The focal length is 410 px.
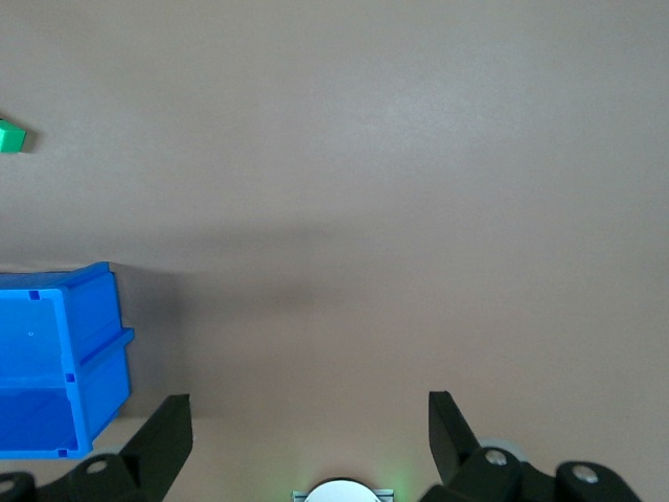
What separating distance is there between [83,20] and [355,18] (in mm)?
392

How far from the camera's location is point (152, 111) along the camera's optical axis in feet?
1.966

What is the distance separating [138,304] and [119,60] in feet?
1.238

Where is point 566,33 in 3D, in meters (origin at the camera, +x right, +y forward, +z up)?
(0.316, 0.554, 0.302)

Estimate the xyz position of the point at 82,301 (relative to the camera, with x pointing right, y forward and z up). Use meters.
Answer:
(-0.360, 0.567, -0.069)

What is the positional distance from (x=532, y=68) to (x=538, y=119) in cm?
7.1

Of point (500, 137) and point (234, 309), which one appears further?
point (234, 309)

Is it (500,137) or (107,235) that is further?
(107,235)

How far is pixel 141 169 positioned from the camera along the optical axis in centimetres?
61.9

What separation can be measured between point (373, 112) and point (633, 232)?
0.434 metres

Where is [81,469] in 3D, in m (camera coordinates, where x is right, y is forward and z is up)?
(-0.064, 0.101, -0.054)

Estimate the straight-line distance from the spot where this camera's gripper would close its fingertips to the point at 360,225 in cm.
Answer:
47.3

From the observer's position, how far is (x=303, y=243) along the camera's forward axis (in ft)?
2.079

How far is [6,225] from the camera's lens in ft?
2.129

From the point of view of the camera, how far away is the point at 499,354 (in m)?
0.659

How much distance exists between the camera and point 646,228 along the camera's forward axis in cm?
60.5

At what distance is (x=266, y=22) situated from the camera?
0.566 meters

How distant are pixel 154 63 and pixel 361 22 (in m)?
0.305

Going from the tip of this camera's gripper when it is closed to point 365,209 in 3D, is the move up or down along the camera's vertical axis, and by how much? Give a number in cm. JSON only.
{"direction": "up", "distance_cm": 12.5}

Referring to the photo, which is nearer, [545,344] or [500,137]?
[500,137]

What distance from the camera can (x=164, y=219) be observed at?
0.634m

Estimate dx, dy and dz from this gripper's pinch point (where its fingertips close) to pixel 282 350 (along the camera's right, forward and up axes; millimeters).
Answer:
(-80, 511, -104)

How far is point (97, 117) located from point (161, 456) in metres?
0.630

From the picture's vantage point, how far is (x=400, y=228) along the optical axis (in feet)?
2.042

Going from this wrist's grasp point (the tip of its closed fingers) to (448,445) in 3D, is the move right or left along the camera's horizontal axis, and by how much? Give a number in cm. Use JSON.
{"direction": "right", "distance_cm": 4.4}
